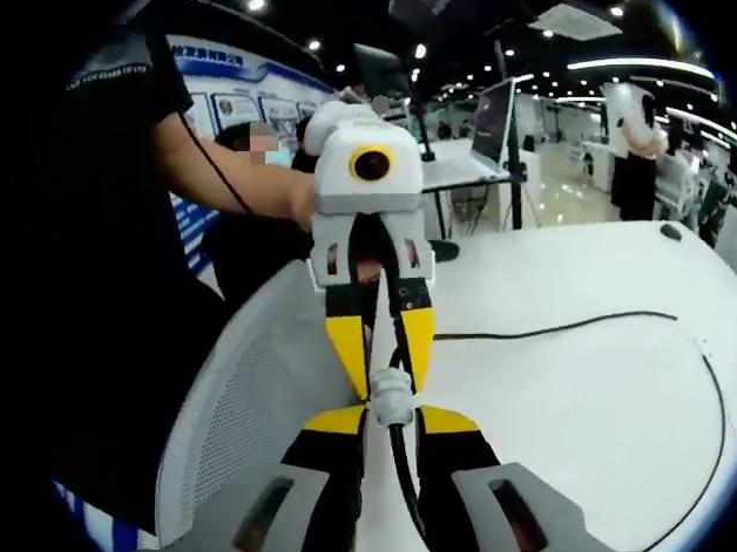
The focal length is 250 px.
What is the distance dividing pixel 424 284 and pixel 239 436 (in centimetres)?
23.0

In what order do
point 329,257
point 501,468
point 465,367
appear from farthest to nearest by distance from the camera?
point 465,367
point 329,257
point 501,468

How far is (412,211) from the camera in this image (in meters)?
0.181

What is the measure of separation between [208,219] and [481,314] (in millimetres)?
1594

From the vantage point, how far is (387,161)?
143 mm

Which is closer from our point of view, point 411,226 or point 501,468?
point 501,468

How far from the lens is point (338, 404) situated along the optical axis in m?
0.288

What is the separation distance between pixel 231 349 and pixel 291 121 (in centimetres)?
274.6

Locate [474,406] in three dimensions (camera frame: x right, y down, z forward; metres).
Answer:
(0.121, 0.149, 0.238)

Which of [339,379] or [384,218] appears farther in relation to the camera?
[339,379]

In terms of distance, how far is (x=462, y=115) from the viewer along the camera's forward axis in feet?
14.194

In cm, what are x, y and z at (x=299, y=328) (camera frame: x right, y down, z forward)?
(-8.8, 6.7, 30.5)

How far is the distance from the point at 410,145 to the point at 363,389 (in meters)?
0.146

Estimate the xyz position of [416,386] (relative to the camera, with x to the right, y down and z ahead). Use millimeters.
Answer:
(25, 59, 122)

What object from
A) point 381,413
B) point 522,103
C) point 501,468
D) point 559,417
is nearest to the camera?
point 501,468

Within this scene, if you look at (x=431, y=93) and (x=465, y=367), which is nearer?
(x=465, y=367)

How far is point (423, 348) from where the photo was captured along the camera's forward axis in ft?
0.427

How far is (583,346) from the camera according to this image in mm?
238

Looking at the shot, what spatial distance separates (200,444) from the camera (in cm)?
14.7

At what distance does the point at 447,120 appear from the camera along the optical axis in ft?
14.429

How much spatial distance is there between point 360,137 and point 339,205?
0.051 metres

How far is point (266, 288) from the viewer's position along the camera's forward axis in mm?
290

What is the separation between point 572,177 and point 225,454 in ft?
17.154
